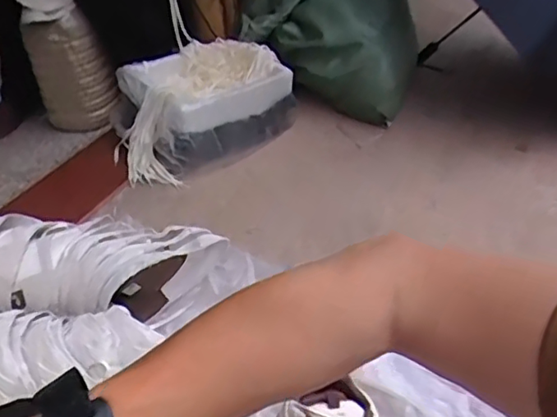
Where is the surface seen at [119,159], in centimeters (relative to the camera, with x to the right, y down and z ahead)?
(-36.5, -11.2, 133.4)

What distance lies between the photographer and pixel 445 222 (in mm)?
1382

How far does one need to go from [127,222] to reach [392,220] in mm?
588

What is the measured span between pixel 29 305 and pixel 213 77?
713 millimetres

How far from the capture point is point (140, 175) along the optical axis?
127.7 centimetres

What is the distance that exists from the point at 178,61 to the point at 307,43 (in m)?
0.325

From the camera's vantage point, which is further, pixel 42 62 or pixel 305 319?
pixel 42 62

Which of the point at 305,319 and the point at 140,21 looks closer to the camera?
the point at 305,319

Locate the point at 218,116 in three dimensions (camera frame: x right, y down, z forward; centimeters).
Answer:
(-13.1, -20.1, 127.7)

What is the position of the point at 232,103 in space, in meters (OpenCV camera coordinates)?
(-0.103, -0.234, 1.286)

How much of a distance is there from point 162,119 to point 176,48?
0.285m

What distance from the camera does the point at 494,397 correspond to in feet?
0.935

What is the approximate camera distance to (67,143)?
143.3 cm

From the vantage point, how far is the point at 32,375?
0.747 m

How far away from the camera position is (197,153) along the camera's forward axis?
49.45 inches

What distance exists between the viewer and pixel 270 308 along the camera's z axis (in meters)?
0.290

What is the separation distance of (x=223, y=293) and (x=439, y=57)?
1.076 metres

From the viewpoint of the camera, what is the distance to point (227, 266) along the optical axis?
1047 mm

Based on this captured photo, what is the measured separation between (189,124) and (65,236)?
39.0cm

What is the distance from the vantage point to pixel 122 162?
4.366ft

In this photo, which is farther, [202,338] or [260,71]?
[260,71]
